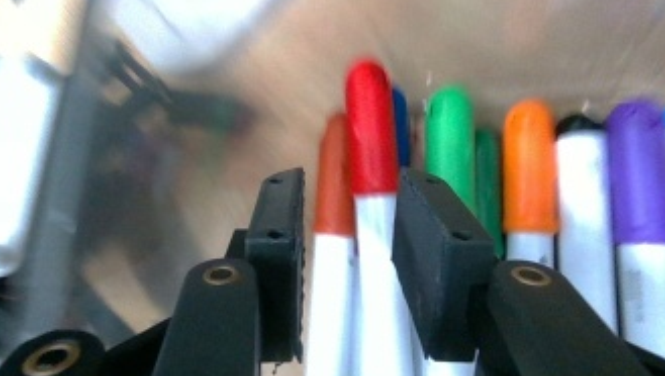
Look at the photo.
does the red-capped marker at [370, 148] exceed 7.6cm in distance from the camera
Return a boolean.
True
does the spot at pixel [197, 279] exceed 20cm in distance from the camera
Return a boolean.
False
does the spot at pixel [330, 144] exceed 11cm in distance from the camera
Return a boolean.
True
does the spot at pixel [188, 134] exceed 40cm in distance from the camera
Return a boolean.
False
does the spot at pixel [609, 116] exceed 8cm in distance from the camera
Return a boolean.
True
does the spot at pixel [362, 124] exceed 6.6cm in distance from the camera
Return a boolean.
True
